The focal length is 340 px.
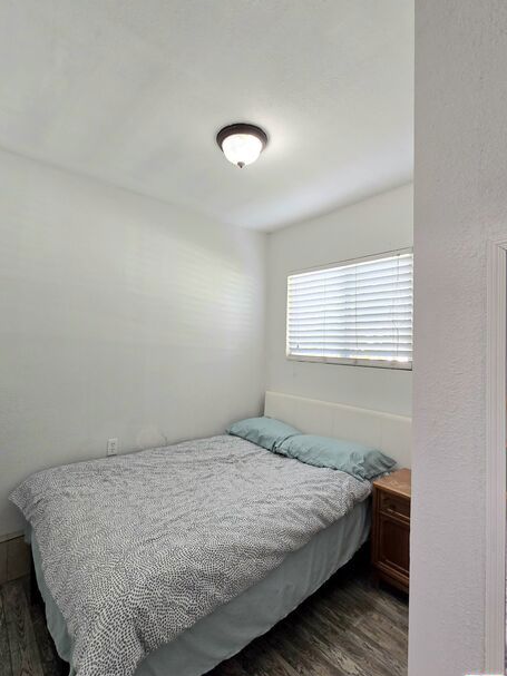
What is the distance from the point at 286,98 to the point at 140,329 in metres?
1.82

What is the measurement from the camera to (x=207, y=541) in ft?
4.76

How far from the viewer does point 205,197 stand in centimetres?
271

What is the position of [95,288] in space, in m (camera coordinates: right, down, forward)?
(-1.15, -0.36, 2.44)

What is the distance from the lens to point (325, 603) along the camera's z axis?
76.9 inches

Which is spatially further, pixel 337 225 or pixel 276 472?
pixel 337 225

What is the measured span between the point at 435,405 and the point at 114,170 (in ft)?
7.95

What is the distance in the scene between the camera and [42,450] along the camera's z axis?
220 centimetres

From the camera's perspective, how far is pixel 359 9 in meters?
1.21

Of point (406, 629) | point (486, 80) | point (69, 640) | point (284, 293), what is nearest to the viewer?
point (486, 80)

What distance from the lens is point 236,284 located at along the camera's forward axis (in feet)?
10.9

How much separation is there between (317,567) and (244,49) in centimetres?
248

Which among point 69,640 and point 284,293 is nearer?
point 69,640

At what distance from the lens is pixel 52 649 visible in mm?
1593

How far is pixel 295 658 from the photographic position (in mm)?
1597

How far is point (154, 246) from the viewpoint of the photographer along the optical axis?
2.74m

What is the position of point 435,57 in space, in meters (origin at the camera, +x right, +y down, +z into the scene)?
(0.48, -0.74, 0.91)

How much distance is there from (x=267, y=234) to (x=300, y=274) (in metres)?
0.67

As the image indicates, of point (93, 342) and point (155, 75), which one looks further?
point (93, 342)

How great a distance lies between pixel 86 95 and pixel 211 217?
5.06ft

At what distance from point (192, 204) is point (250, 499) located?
90.3 inches

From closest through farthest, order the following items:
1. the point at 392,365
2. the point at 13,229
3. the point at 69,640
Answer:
the point at 69,640 → the point at 13,229 → the point at 392,365

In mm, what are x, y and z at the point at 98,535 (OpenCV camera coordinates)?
(-680, 865, 1470)
